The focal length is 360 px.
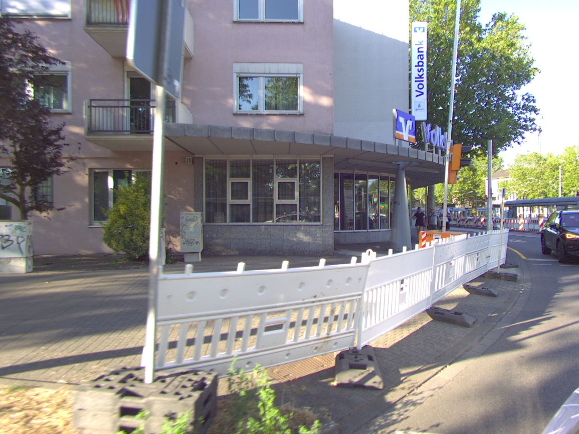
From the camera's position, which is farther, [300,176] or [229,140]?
[300,176]

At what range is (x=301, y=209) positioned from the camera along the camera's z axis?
1129 cm

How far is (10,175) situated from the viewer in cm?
894

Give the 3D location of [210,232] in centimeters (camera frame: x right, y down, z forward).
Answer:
(-244, 45, 1117)

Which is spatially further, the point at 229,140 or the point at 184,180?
the point at 184,180

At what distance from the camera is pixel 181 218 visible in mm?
9415

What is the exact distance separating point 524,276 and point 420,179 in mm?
12326

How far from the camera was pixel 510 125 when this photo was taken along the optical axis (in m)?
26.8

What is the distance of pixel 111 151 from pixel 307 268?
7.05 meters

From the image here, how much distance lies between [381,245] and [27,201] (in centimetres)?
1159

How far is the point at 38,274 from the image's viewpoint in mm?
7599

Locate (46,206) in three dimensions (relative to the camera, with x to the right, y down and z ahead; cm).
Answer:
(-740, -32, 1113)

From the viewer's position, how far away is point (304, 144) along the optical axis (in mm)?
9689

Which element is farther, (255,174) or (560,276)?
(255,174)

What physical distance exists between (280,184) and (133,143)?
4.41 metres

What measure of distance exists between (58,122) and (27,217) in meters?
3.42

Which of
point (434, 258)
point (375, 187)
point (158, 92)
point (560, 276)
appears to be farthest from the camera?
point (375, 187)

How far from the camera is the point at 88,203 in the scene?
11.2 metres

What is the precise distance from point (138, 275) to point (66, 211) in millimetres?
5225

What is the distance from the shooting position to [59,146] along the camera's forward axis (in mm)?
9293

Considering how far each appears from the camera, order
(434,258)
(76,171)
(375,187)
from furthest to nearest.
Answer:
(375,187), (76,171), (434,258)

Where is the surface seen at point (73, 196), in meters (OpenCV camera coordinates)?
(-6.62, -0.60, 11.17)

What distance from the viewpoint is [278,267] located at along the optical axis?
8.77 m
